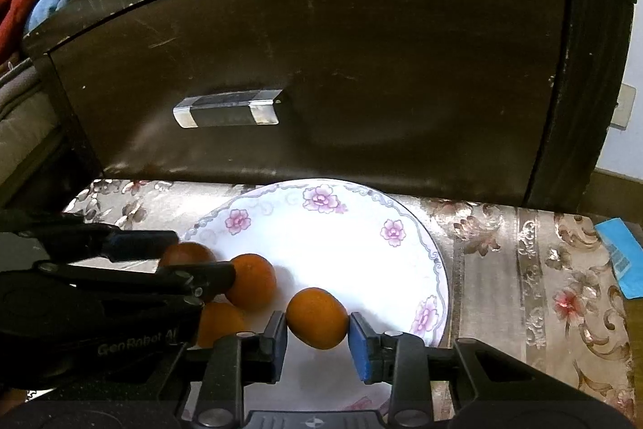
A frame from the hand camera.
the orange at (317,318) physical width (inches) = 1.1
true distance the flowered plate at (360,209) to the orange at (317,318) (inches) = 4.2
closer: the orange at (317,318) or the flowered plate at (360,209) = orange
